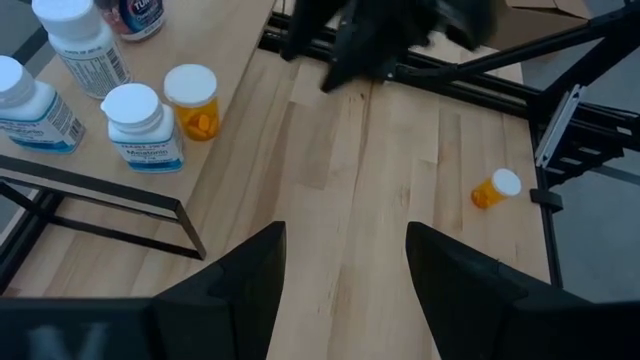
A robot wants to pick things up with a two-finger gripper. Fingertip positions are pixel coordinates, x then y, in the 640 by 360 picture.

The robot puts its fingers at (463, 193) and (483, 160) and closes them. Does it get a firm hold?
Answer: No

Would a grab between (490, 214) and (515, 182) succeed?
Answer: Yes

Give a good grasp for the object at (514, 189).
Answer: [[482, 173], [508, 206]]

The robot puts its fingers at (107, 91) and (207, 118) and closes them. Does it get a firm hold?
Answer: No

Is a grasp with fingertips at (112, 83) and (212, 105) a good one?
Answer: No

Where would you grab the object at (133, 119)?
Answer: [[116, 157], [170, 98]]

